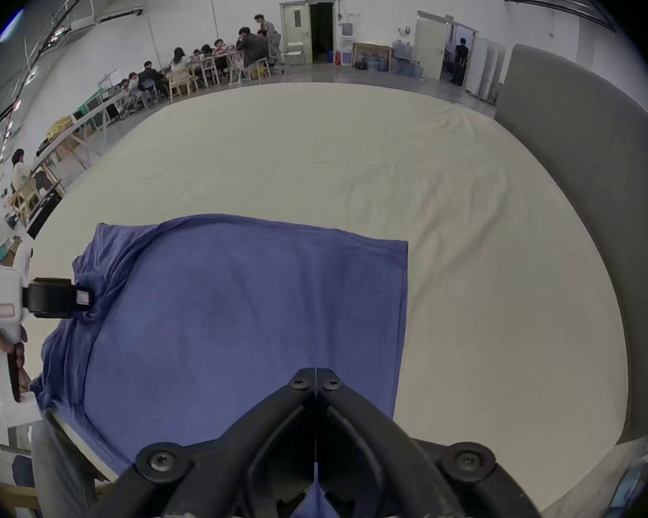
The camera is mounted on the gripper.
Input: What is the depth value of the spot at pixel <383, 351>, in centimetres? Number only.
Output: 20.5
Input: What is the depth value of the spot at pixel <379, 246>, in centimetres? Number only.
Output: 28.2
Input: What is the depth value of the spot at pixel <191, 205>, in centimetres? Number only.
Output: 33.8
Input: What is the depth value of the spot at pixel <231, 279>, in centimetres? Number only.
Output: 25.3
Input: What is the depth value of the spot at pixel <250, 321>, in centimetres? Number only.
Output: 22.4
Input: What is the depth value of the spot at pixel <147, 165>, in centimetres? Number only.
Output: 46.1
